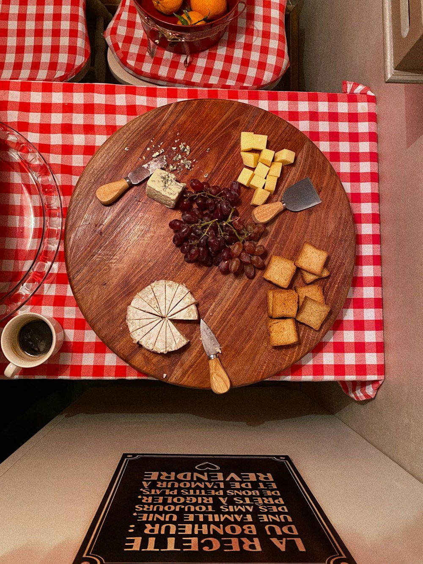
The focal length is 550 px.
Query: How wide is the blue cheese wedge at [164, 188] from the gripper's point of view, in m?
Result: 0.053 meters wide.
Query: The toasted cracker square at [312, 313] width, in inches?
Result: About 1.9 inches across.
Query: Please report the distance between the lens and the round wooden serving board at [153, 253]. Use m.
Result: Somewhere near 0.951 meters.
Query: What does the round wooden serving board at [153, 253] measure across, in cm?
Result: About 49.8 centimeters, judging by the image.
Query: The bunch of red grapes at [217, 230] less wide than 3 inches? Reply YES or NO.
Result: NO.
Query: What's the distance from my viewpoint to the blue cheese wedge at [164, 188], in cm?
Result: The camera is 92.3 centimeters from the blue cheese wedge at [164, 188].
